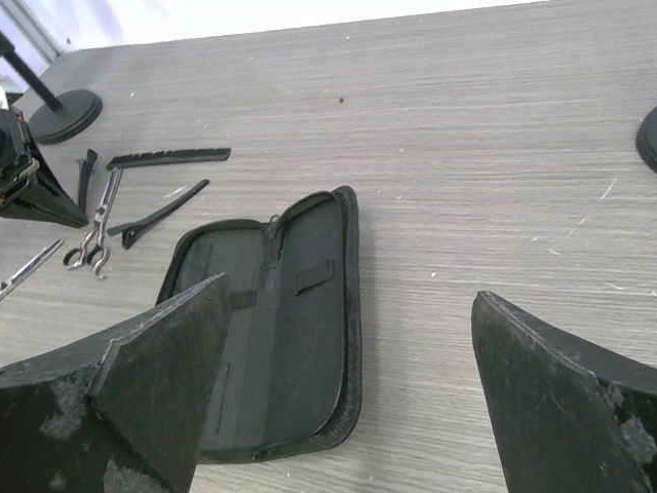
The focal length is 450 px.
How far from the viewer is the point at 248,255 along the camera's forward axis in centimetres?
41.3

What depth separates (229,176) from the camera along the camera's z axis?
1.631 ft

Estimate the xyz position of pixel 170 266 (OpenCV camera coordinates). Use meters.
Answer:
(-0.144, 0.018, 0.414)

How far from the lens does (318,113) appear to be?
52.0 centimetres

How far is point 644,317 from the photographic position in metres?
0.291

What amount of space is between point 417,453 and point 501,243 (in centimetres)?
17.5

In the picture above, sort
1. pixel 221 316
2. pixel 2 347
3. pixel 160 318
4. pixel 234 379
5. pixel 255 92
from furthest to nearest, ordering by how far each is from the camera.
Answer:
pixel 255 92, pixel 2 347, pixel 234 379, pixel 221 316, pixel 160 318

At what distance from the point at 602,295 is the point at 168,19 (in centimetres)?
74.2

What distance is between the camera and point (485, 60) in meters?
0.497

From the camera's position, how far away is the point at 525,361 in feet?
0.330

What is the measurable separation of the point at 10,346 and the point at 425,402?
39.5 cm

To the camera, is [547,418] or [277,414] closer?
[547,418]

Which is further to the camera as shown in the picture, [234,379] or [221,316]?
[234,379]

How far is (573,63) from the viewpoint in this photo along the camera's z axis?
1.492 ft

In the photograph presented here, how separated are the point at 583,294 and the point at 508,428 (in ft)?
0.805

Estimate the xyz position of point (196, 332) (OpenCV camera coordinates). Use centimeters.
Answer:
(-3.7, 2.5, 12.9)

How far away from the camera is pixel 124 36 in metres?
0.789

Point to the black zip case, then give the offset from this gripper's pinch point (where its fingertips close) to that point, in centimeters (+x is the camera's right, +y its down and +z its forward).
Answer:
(275, 319), offset (-4.8, 4.2, 21.6)
